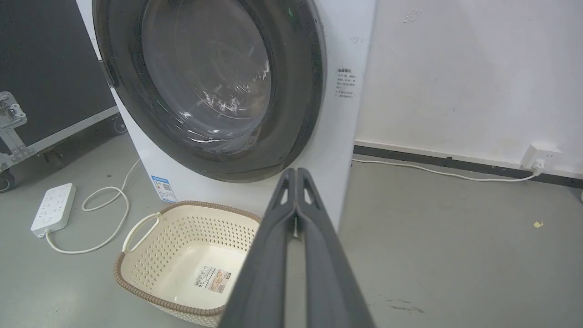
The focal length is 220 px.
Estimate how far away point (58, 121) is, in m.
0.909
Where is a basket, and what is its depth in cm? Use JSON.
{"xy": [176, 270], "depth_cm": 58.8}
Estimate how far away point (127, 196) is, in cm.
83.6
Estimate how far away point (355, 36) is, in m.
0.322
